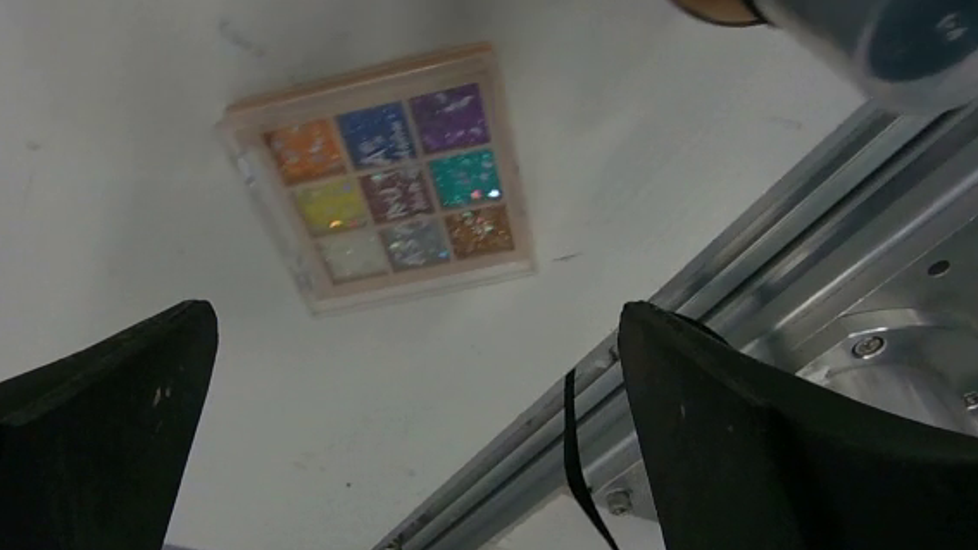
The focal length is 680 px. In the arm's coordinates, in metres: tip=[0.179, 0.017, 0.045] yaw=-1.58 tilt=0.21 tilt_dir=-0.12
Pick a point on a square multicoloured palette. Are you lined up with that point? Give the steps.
Square multicoloured palette: pixel (380, 169)
Where the gripper would land: (416, 187)
Error right in the picture ≈ -0.009 m
Error up in the picture ≈ 0.006 m
Picture right, in the arm's axes = (cos(yaw), sin(yaw)) = (cos(-1.58), sin(-1.58)) = (-0.009, -1.000)
Picture up, in the arm's axes = (-sin(yaw), cos(yaw)) = (1.000, -0.009)
Move = error right · picture right + error up · picture up = -0.009 · (-0.009, -1.000) + 0.006 · (1.000, -0.009) = (0.006, 0.009) m
Goal = tip + move = (0.179, 0.017) + (0.006, 0.009) = (0.185, 0.026) m
Length of the move = √(0.006² + 0.009²) = 0.011 m
Lined up (within 0.02 m)? 0.011 < 0.02, so yes
